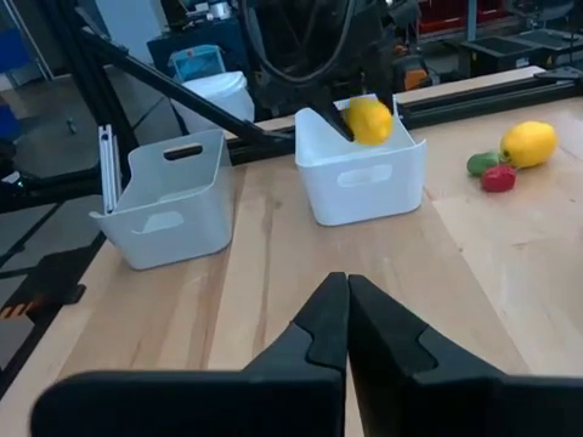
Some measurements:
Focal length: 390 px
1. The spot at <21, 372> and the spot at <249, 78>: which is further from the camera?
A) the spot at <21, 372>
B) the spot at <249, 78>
B
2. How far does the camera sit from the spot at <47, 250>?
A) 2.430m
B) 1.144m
A
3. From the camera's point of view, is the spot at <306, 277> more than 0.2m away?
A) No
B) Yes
B
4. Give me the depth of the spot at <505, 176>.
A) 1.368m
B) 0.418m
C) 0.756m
B
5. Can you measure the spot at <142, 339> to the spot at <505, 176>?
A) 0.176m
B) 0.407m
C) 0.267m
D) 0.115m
B
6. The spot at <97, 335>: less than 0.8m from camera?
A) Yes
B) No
A
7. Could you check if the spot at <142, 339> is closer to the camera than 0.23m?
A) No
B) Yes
A
